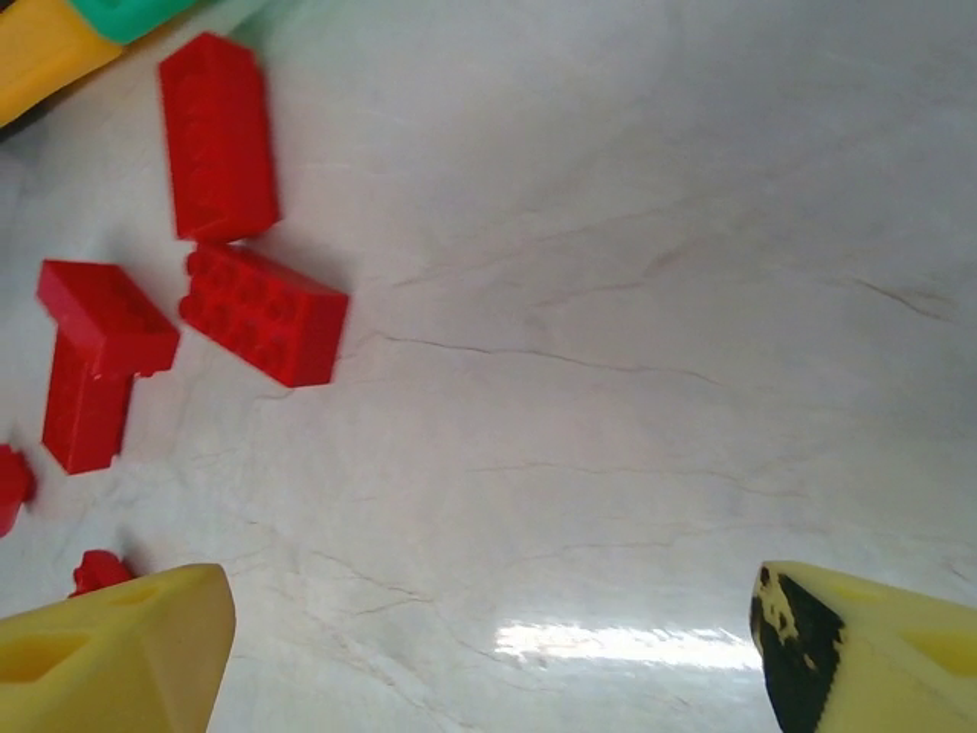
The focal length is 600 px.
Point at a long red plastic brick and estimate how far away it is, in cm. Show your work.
Pixel: (211, 83)
Endpoints: (207, 33), (230, 240)
Span in pixels = sqrt((230 - 207)^2 + (240 - 33)^2) = 208 px
Real span ≈ 6.7 cm
Depth = focal length * real span / span in pixels = 600 * 6.7 / 208 = 19.3 cm
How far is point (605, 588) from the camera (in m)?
0.154
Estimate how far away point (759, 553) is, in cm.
13.3
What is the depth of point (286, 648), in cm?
23.0
